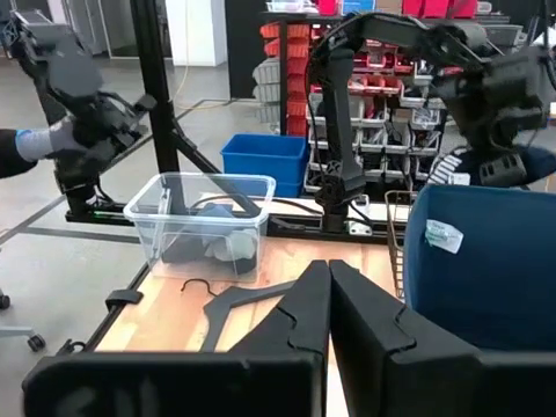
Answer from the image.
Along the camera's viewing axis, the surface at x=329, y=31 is 65 cm out.
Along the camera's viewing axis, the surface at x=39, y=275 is 214 cm out.
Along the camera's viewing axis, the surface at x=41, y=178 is 332 cm out.
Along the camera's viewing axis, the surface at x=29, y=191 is 313 cm out.
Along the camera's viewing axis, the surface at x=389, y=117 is 242 cm out.
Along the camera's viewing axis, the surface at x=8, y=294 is 199 cm out.
